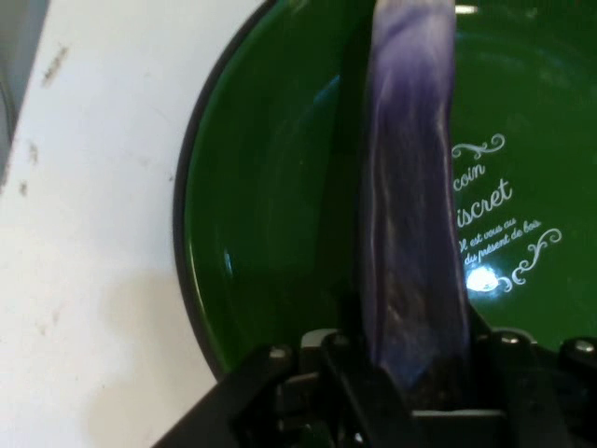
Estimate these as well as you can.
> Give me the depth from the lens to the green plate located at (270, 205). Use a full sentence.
The camera sees the green plate located at (270, 205) at a depth of 23.4 centimeters.
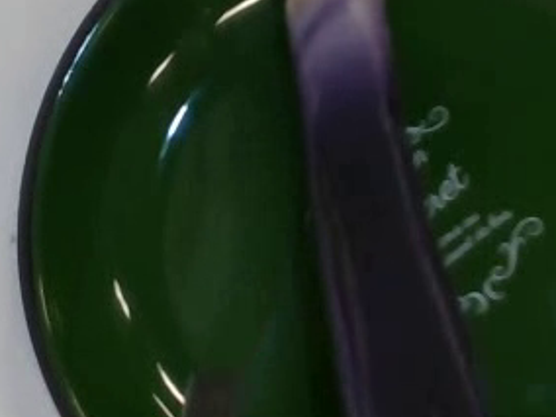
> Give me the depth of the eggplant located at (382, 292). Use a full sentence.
The camera sees the eggplant located at (382, 292) at a depth of 31.3 centimeters.
